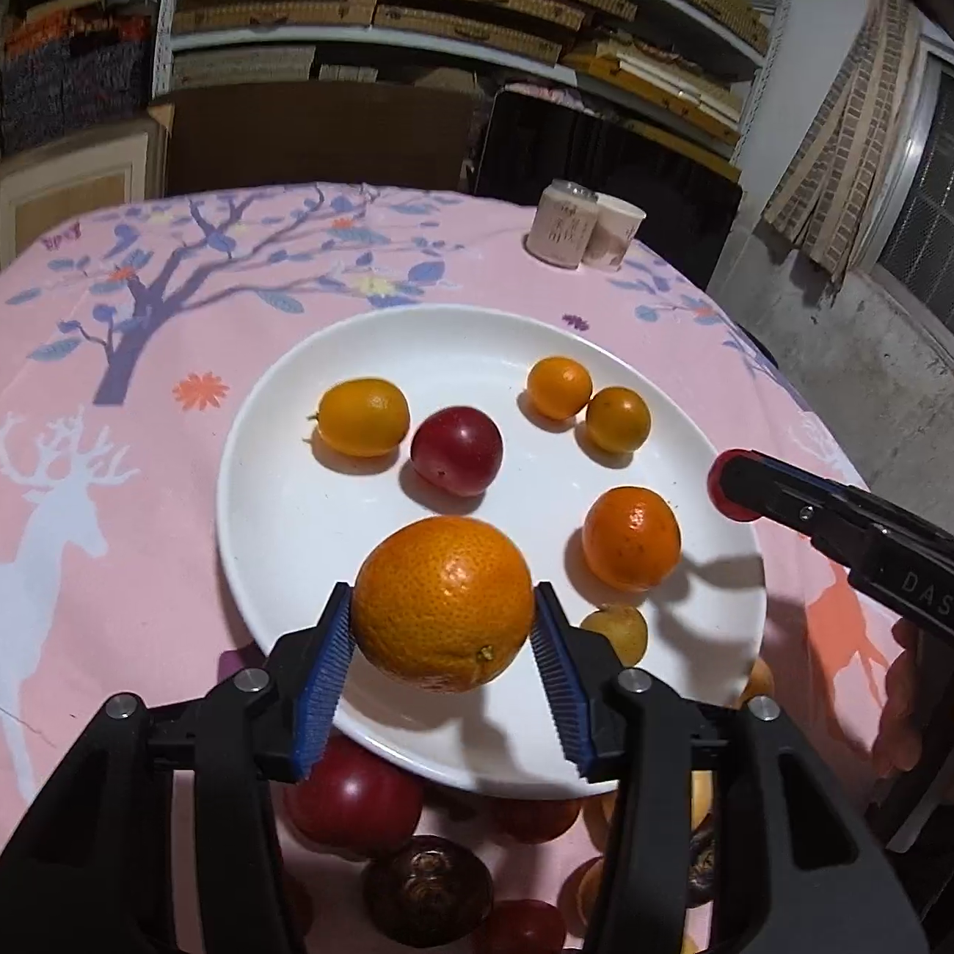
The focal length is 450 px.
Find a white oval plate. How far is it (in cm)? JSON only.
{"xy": [303, 514], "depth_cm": 17.7}
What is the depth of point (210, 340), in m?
0.25
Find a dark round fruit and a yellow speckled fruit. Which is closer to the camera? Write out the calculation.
Dark round fruit: at (458, 442), depth ~ 18.1 cm
Yellow speckled fruit: at (442, 604), depth ~ 9.4 cm
Compare the depths: 9.4 < 18.1
Answer: yellow speckled fruit
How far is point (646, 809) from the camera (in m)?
0.04
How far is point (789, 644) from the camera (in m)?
0.19
